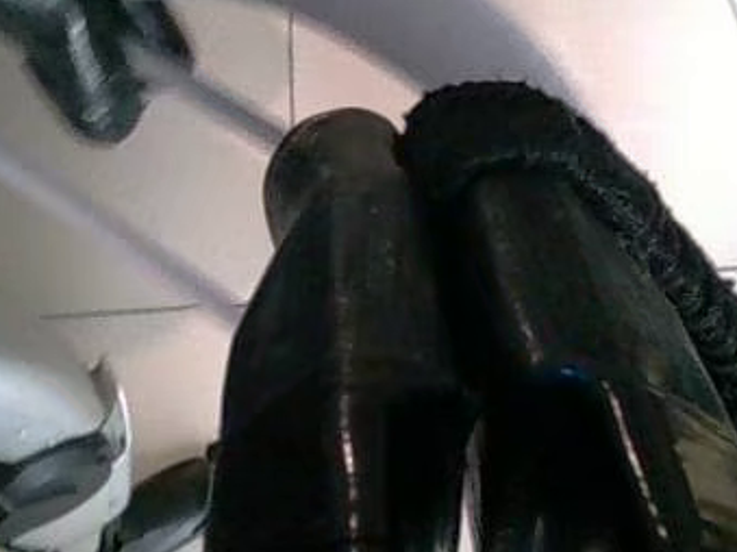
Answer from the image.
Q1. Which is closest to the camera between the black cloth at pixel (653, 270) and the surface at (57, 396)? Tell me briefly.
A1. The black cloth at pixel (653, 270), it seems.

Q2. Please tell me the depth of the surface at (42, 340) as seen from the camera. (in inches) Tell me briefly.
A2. About 15.7 inches from the camera.

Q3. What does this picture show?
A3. A close view of two dark, shiny gripper fingers with a black fuzzy item beside them, above a pale tiled floor.

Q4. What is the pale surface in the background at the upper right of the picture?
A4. It is a light-coloured tiled floor.

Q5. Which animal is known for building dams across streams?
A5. Beavers are known for building dams across streams.

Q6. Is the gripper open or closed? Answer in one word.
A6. Closed

